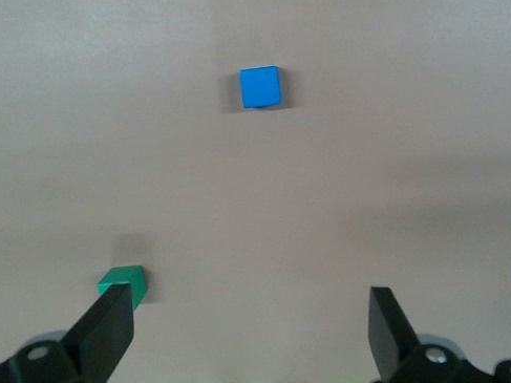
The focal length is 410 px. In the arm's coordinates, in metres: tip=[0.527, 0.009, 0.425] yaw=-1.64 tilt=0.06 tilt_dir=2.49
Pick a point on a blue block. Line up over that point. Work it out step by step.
Blue block: pixel (259, 82)
Spot straight below the gripper: (280, 142)
Error right in the picture ≈ -0.025 m
Error up in the picture ≈ 0.086 m
Picture right, in the arm's axes = (cos(yaw), sin(yaw)) = (cos(-1.64), sin(-1.64)) = (-0.069, -0.998)
Picture up, in the arm's axes = (-sin(yaw), cos(yaw)) = (0.998, -0.069)
Move = error right · picture right + error up · picture up = -0.025 · (-0.069, -0.998) + 0.086 · (0.998, -0.069) = (0.088, 0.019) m
Goal = tip + move = (0.527, 0.009) + (0.088, 0.019) = (0.615, 0.028) m
Distance to move = √(0.088² + 0.019²) = 0.090 m
Already lined up (within 0.02 m)? 0.090 ≥ 0.02, so no
